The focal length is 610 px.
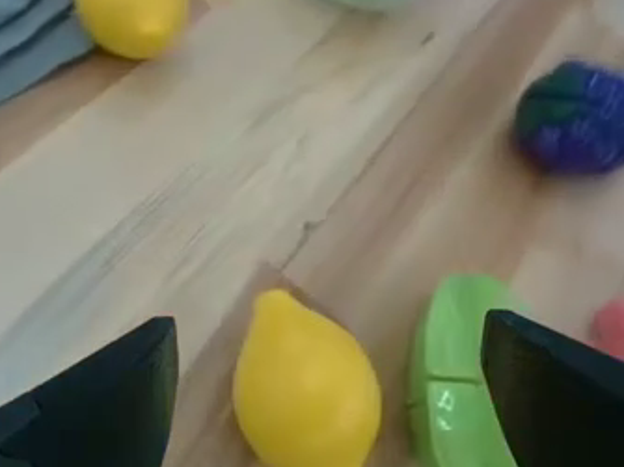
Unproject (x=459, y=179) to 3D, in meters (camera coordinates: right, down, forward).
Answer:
(0.064, -0.024, 0.272)

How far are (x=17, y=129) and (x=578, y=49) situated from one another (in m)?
0.29

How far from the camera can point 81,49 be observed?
234mm

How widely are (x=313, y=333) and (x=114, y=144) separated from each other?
110 mm

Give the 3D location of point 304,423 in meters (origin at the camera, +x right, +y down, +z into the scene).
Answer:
(-0.002, 0.052, 0.165)

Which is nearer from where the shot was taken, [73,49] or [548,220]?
[73,49]

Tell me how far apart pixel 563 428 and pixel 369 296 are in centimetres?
14.9

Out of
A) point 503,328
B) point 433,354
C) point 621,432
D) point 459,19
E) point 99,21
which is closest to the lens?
point 621,432

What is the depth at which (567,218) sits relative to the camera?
28.1 centimetres

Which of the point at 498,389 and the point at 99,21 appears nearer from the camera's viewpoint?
the point at 498,389

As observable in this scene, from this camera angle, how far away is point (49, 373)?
18.4 centimetres

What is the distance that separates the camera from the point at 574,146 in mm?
267

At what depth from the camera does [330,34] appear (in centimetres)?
28.9

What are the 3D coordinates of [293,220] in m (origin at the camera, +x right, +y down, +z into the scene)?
(-0.008, -0.005, 0.236)

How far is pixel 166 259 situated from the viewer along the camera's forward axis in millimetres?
213

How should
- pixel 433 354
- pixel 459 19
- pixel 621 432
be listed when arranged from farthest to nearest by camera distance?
pixel 459 19 > pixel 433 354 > pixel 621 432

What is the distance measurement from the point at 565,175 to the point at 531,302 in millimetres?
74

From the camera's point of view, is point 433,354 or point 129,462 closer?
point 129,462

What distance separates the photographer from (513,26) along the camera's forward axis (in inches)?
13.09

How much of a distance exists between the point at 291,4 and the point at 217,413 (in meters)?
0.19

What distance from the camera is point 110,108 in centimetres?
23.3

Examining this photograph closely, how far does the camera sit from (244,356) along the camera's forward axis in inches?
7.07

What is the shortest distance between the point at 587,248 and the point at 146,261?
0.635ft
